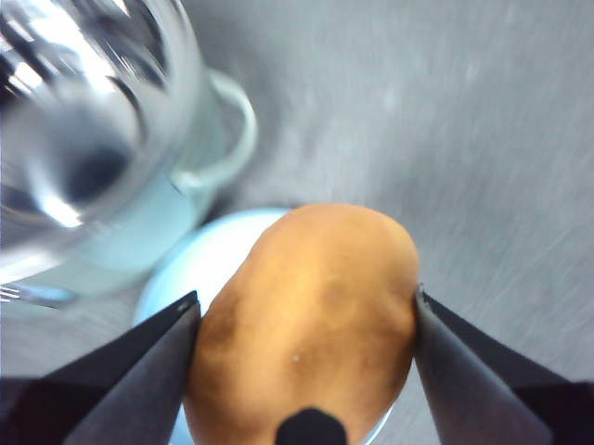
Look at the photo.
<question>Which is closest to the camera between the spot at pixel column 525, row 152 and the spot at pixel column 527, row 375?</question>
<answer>The spot at pixel column 527, row 375.</answer>
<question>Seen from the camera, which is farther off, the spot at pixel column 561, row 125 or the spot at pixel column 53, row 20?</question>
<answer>The spot at pixel column 561, row 125.</answer>
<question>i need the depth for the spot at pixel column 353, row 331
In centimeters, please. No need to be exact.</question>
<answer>10 centimeters.</answer>
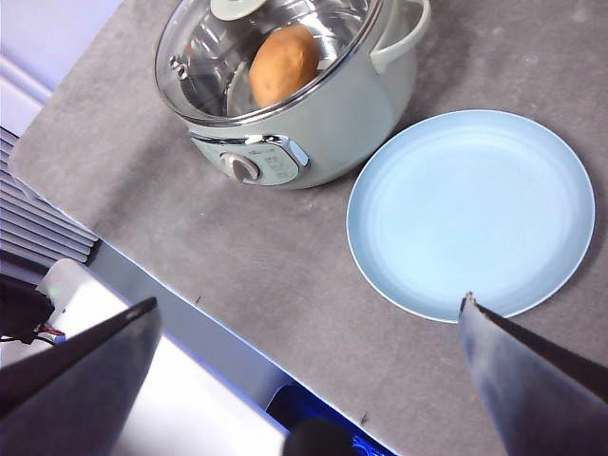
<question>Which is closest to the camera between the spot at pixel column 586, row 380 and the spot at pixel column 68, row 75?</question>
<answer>The spot at pixel column 586, row 380.</answer>
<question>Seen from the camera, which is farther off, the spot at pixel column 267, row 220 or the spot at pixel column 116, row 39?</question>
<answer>The spot at pixel column 116, row 39.</answer>
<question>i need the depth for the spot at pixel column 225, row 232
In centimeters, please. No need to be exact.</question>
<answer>49 centimeters.</answer>
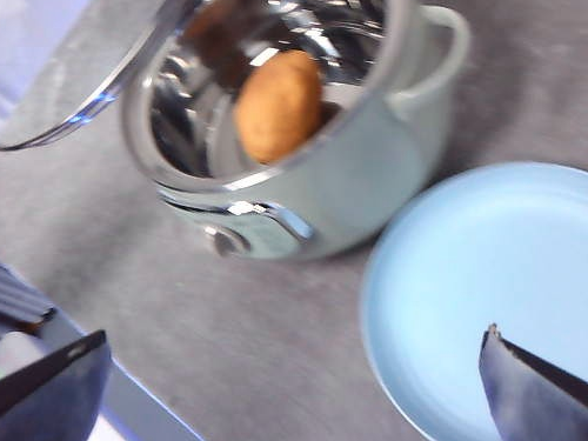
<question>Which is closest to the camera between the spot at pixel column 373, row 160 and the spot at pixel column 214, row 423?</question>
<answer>The spot at pixel column 373, row 160.</answer>
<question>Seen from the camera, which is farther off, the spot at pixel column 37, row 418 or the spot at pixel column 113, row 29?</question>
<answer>The spot at pixel column 113, row 29.</answer>
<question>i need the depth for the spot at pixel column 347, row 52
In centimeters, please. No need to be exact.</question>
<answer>46 centimeters.</answer>
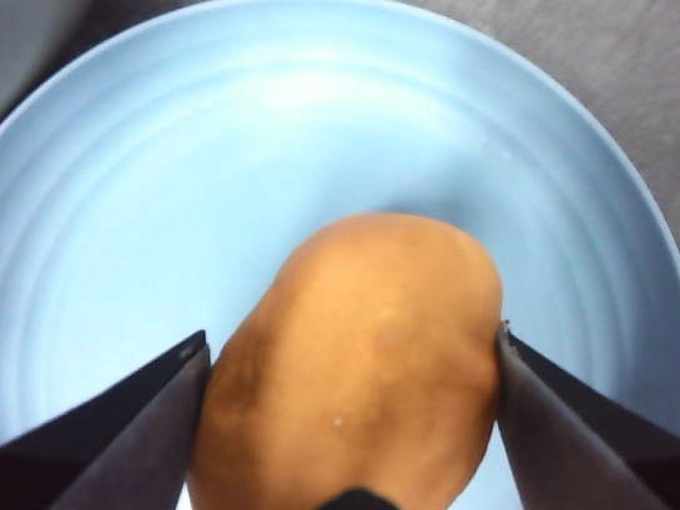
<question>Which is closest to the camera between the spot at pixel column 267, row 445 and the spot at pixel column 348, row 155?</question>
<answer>The spot at pixel column 267, row 445.</answer>
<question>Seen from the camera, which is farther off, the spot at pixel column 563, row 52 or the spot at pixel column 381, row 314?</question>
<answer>The spot at pixel column 563, row 52.</answer>
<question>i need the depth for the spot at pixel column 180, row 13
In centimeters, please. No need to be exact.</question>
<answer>15 centimeters.</answer>
